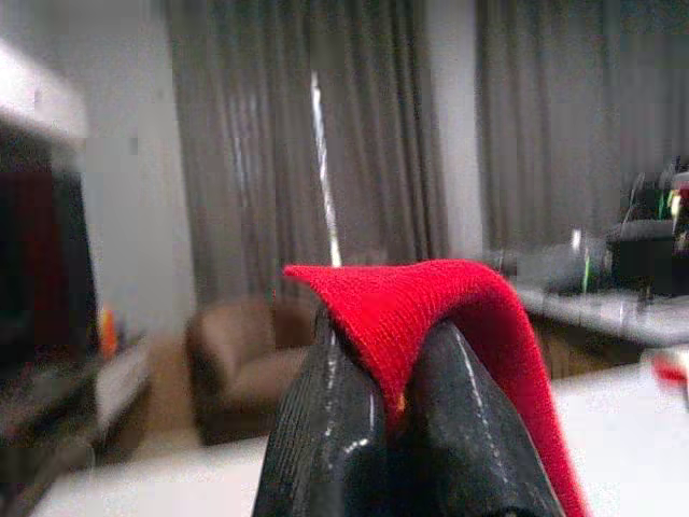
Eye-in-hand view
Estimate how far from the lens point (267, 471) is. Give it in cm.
5.7cm
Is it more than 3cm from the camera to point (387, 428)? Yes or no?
yes
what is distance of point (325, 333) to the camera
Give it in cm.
6.9cm
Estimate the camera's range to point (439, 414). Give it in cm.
6.0cm
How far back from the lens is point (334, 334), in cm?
7.0cm
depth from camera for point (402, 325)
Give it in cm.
6.8cm
